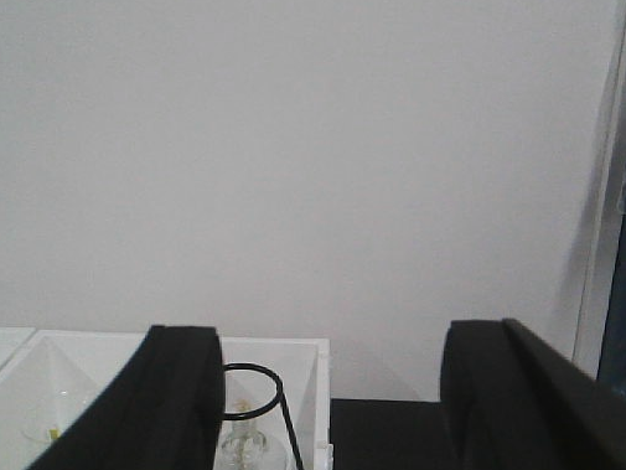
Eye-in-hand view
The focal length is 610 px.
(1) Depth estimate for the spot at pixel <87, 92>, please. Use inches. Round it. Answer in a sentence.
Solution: The z-distance from the camera to the spot at pixel <87, 92> is 26 inches.
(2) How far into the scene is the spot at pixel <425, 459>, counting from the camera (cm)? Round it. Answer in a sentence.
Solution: The spot at pixel <425, 459> has a depth from the camera of 66 centimetres.
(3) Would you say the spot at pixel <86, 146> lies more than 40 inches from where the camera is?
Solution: No.
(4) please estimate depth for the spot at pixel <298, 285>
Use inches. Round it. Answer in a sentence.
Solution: Looking through the camera, the spot at pixel <298, 285> is about 28 inches away.
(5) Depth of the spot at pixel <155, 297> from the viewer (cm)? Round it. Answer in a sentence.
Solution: The spot at pixel <155, 297> sits 73 centimetres from the camera.
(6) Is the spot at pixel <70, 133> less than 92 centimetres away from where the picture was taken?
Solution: Yes.
